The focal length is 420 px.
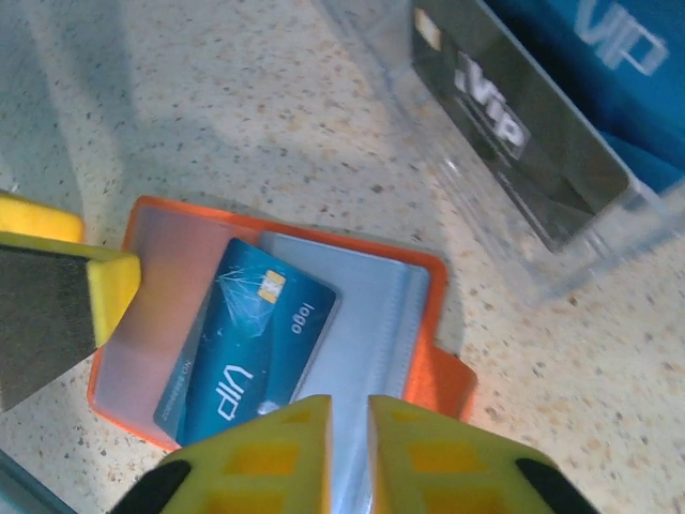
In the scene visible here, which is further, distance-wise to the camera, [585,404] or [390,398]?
[585,404]

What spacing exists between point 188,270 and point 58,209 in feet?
0.294

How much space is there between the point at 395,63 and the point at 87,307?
14.6cm

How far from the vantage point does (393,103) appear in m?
0.160

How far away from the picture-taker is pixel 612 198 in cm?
9.0

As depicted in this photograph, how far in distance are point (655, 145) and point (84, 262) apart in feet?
0.553

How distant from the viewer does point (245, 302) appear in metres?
0.165

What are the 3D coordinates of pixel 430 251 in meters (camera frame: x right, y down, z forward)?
(0.031, -0.004, 0.149)

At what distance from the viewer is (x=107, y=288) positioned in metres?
0.155

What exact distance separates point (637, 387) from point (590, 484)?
0.106 ft

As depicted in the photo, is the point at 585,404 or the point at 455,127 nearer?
the point at 585,404

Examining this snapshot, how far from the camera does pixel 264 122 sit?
0.599 ft

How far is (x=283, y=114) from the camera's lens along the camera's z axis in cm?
18.0

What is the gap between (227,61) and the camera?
0.639 feet

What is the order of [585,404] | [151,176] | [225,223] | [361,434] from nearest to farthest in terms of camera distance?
[585,404] < [361,434] < [225,223] < [151,176]

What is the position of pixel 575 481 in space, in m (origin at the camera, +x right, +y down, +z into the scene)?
(0.070, 0.067, 0.125)

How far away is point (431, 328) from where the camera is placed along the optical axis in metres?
0.145

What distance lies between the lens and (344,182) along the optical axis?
165 millimetres

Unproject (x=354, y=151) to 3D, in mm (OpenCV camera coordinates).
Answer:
(4, -43, 165)

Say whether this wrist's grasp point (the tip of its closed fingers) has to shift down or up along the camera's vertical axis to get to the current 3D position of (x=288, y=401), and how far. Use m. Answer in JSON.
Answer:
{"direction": "down", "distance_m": 0.019}

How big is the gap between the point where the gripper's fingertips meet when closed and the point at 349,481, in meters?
0.071

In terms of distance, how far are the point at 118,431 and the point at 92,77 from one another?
190 mm

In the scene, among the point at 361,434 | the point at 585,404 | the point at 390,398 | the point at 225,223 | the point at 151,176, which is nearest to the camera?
the point at 390,398

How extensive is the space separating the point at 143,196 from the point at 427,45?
14.5 cm

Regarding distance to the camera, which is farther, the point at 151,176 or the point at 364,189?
the point at 151,176

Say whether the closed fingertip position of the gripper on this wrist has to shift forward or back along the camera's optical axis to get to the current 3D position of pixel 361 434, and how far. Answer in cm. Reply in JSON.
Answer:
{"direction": "forward", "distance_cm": 5.6}

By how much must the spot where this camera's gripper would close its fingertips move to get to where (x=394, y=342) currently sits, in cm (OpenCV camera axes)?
(1.6, -0.6, 5.5)
